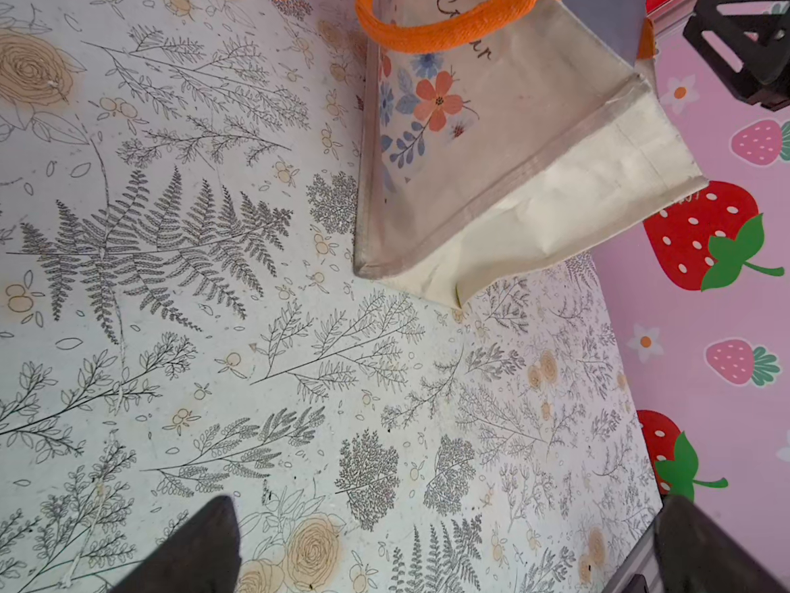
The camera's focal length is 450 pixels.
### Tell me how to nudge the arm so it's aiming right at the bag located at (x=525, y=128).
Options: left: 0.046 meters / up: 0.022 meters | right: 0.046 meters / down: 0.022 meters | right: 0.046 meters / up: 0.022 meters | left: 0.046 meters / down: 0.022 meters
right: 0.046 meters / up: 0.022 meters

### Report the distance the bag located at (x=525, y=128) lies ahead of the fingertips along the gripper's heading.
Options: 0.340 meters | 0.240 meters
0.240 meters

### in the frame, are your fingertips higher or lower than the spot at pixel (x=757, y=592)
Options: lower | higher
higher

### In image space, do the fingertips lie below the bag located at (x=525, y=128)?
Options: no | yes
yes

